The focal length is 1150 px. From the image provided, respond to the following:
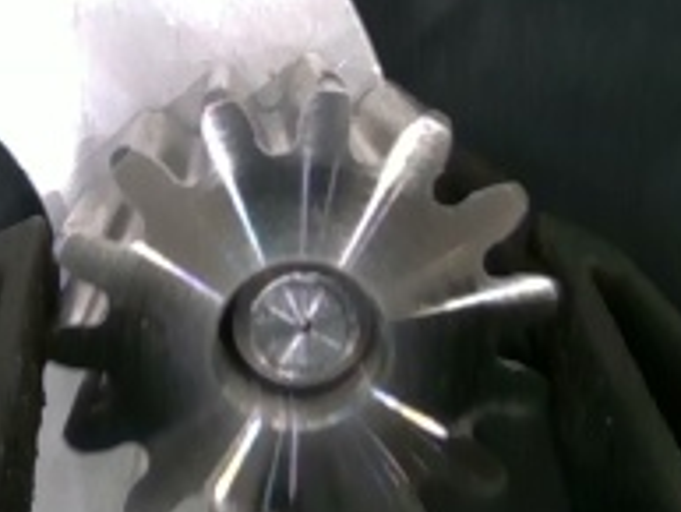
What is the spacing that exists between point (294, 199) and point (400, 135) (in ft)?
0.038

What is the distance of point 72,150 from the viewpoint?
0.440 ft

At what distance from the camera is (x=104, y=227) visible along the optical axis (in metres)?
0.109

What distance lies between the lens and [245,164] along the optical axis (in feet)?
0.348

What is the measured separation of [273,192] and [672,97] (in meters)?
0.061

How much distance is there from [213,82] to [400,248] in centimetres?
3.8

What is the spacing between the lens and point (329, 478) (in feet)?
0.348

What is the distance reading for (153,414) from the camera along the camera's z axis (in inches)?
4.28

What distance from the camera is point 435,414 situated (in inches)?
4.24

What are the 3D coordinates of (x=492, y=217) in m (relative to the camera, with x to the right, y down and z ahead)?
(0.014, -0.003, 0.110)

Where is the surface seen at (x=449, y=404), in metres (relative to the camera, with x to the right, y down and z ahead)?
(0.010, 0.014, 0.109)

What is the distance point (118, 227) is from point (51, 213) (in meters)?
0.030

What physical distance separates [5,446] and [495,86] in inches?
3.07

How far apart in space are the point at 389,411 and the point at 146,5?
56 mm

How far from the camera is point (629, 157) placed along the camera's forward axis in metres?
0.146

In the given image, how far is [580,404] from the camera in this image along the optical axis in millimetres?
106

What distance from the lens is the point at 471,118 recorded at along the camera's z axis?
0.143m

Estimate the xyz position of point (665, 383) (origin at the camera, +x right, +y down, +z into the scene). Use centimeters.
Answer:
(2.7, 1.1, 10.0)
